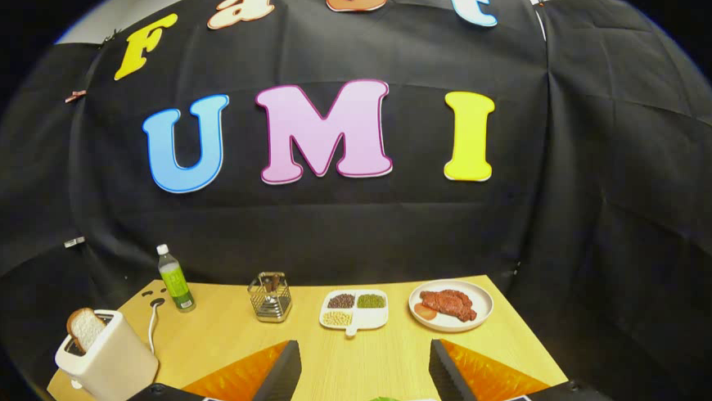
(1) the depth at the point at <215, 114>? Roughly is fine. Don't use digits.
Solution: sixty-nine centimetres
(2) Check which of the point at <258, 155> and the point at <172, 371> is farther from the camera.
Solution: the point at <258, 155>
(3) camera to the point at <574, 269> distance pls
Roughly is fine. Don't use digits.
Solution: sixty-four centimetres
